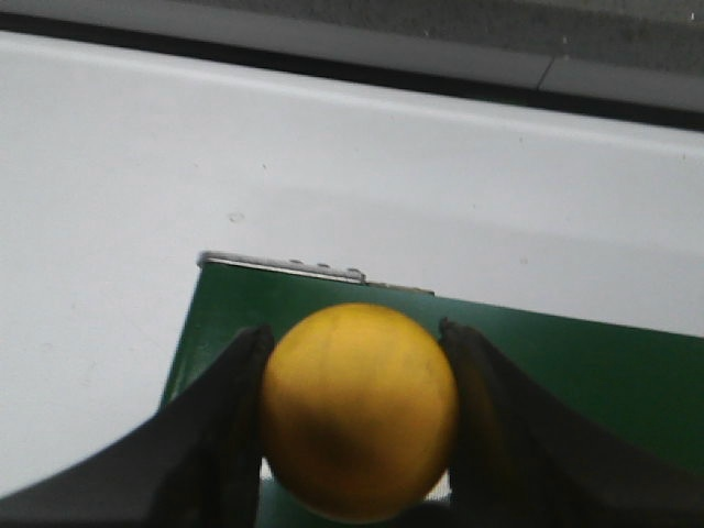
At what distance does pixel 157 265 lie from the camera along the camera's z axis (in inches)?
12.53

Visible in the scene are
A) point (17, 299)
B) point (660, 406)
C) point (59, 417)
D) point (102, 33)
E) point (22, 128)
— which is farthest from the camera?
point (102, 33)

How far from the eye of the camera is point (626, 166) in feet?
1.165

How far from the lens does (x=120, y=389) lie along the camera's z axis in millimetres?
292

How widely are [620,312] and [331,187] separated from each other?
0.186 metres

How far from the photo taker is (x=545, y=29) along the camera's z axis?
30.5 centimetres

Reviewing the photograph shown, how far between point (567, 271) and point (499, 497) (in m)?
0.260

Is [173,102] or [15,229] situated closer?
[15,229]

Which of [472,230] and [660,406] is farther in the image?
[472,230]

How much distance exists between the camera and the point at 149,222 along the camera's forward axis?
1.078ft

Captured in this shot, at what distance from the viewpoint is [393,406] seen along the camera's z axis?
9.9 centimetres

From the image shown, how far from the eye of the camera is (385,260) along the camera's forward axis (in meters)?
0.323

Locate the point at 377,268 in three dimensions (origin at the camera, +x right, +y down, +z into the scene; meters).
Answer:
(0.015, 0.018, 0.321)

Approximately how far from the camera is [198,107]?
0.365 m

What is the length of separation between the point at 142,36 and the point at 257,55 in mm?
82

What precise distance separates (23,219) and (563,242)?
0.328 meters

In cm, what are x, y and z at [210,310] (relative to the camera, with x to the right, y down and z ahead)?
(-6.3, 3.2, 24.1)

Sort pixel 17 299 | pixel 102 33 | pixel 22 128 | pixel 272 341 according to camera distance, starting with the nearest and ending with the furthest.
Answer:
1. pixel 272 341
2. pixel 17 299
3. pixel 22 128
4. pixel 102 33

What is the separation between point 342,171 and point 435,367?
255 mm

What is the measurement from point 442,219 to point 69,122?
25.0cm

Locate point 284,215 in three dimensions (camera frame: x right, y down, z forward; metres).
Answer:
(-0.042, -0.015, 0.334)

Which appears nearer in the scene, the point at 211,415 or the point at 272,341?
the point at 211,415

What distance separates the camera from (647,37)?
11.78 inches
